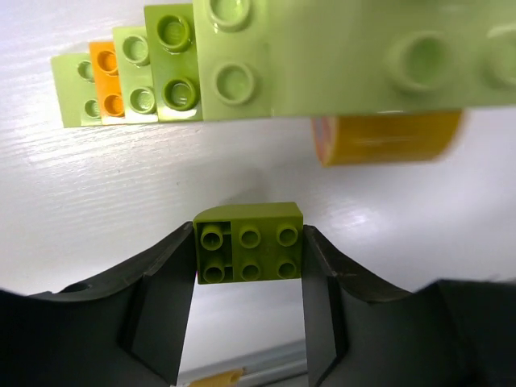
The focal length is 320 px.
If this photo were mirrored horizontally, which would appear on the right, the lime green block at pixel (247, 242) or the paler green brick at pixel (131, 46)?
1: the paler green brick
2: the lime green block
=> 1: the paler green brick
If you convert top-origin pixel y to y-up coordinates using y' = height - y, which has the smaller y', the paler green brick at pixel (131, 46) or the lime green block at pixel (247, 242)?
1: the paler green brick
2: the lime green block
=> 2: the lime green block
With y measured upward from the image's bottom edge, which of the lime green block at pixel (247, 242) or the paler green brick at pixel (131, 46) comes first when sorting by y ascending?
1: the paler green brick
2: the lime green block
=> 2: the lime green block
